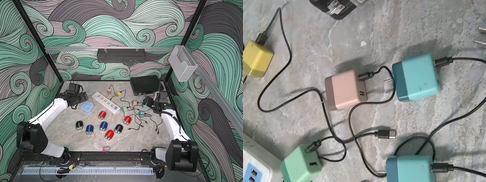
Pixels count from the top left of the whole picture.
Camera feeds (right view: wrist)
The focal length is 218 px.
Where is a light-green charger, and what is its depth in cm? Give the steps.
Location: (301, 169)
Edges: (288, 155), (311, 181)
Apparent size = √((311 - 288)² + (181 - 155)²) = 35 px
Real size ≈ 4.4 cm
Distance from the camera = focal length × real size / apparent size = 218 × 4.4 / 35 = 27.4 cm
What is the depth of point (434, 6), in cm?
25.8
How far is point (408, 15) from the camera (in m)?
0.27
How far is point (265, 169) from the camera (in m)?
0.30
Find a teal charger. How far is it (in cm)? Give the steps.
Location: (410, 180)
Edges: (387, 180), (435, 179)
Apparent size = √((435 - 387)² + (180 - 179)²) = 48 px
Real size ≈ 4.8 cm
Distance from the camera = focal length × real size / apparent size = 218 × 4.8 / 48 = 21.8 cm
